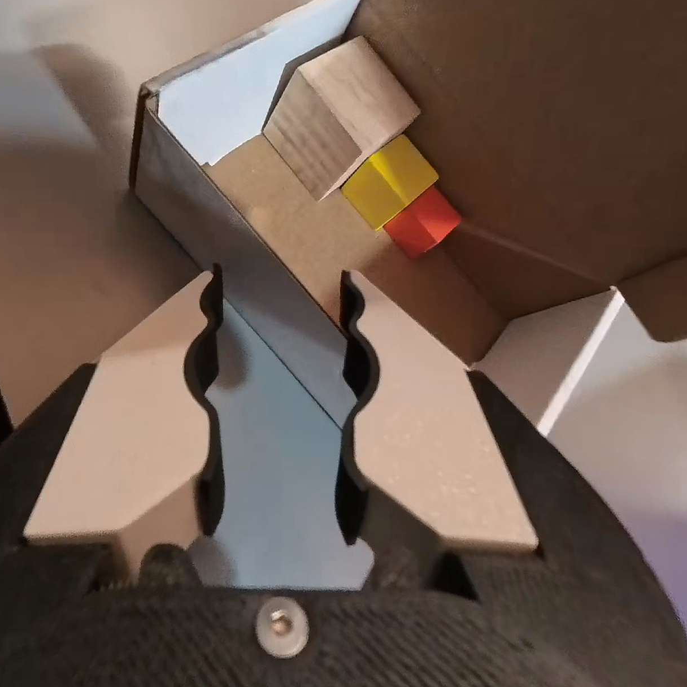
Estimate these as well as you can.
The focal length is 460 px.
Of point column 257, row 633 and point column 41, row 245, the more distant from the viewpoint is point column 41, row 245.
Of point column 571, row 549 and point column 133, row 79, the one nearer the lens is point column 571, row 549.
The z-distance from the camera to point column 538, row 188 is 0.176 m.
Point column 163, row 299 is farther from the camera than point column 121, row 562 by 0.092 m.
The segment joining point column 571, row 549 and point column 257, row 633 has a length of 0.043 m.
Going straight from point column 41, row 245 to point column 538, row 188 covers 0.177 m.
